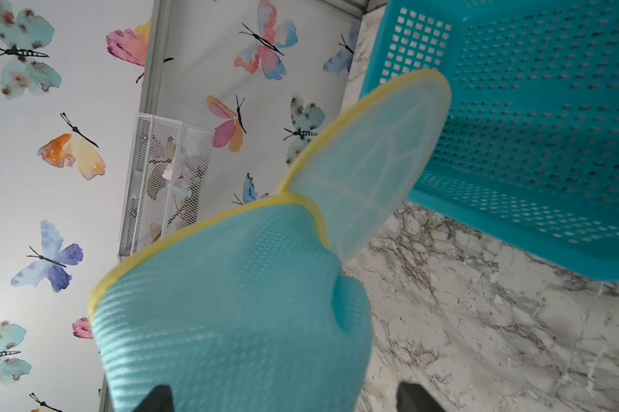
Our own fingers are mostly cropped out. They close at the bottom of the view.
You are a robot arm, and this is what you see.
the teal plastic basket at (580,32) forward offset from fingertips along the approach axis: 304 mm
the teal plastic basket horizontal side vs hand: Right
